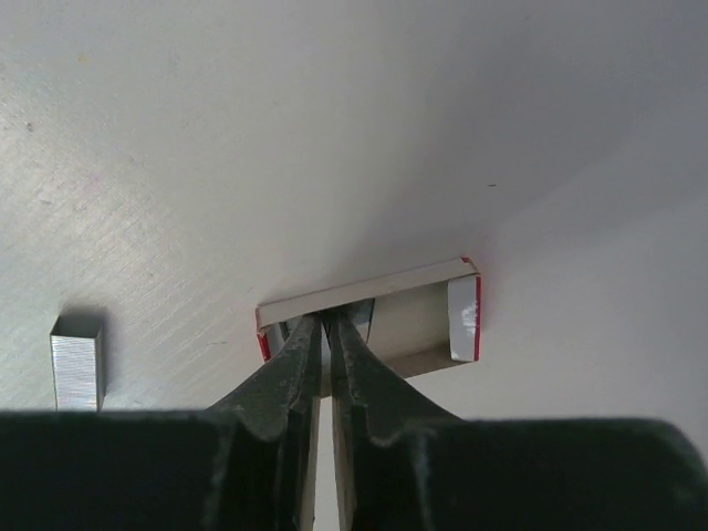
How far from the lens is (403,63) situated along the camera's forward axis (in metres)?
0.11

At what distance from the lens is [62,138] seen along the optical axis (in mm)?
104

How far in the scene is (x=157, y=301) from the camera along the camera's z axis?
0.440 feet

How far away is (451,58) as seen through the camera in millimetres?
113

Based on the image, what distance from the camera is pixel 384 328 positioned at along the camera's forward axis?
0.501 ft

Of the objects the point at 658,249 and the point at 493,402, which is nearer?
the point at 658,249

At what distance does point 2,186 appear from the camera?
0.351 ft

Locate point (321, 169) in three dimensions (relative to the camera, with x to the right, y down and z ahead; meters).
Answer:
(-0.009, -0.024, 0.122)

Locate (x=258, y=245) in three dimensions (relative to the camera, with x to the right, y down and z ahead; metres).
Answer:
(-0.027, -0.006, 0.130)

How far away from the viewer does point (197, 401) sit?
0.16 meters

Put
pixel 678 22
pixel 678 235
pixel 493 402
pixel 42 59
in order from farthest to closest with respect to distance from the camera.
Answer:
pixel 493 402 > pixel 678 235 > pixel 678 22 > pixel 42 59

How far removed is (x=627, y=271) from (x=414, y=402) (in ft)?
0.40

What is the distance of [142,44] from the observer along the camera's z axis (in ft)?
0.32

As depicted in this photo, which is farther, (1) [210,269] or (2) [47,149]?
(1) [210,269]

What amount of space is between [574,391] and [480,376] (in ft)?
0.16

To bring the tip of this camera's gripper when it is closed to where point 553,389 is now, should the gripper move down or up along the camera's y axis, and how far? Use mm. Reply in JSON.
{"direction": "down", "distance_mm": 34}

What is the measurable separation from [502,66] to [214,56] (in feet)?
0.22

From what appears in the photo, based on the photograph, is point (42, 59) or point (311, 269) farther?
point (311, 269)

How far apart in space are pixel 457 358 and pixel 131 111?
0.12 meters

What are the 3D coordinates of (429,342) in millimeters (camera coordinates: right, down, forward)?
(25, 26, 161)

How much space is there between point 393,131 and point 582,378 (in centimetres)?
13.8

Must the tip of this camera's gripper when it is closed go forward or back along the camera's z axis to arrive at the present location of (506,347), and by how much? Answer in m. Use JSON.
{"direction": "forward", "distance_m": 0.027}

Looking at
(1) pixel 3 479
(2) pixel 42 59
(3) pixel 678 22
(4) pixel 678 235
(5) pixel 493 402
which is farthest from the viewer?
(5) pixel 493 402

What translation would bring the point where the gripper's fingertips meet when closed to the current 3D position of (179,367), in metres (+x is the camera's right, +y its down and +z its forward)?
(-0.047, 0.016, 0.001)

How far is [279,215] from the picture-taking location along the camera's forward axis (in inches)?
4.99

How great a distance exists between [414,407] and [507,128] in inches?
3.22

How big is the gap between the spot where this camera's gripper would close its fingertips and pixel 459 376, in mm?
63
